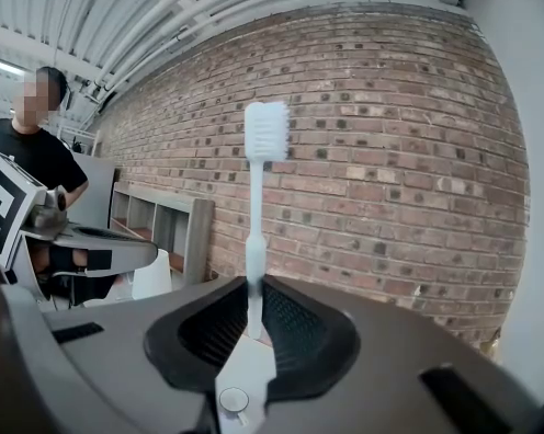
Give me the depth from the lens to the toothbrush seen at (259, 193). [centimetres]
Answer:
9.5
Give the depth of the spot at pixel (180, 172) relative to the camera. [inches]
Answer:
32.5
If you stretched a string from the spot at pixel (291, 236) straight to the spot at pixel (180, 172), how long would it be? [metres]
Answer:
0.696
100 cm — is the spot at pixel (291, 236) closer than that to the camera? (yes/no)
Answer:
yes
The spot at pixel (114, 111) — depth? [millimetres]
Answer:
1430
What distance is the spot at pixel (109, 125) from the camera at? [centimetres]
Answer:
146.5
